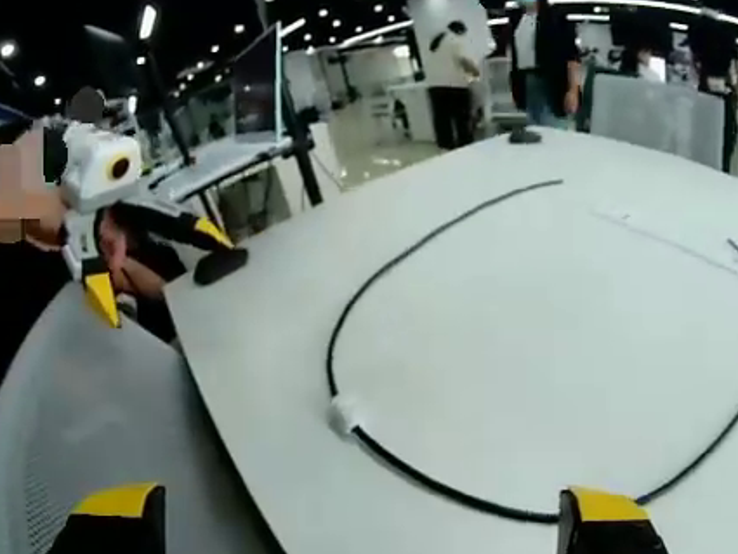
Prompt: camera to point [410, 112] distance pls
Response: I'd say 410.4 cm.

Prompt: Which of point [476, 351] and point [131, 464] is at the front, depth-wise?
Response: Point [131, 464], it seems.

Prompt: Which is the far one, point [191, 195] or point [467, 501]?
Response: Point [191, 195] is the farther one.

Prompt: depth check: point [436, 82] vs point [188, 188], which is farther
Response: Probably point [436, 82].

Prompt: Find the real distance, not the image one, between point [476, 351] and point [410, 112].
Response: My estimate is 433.4 cm.

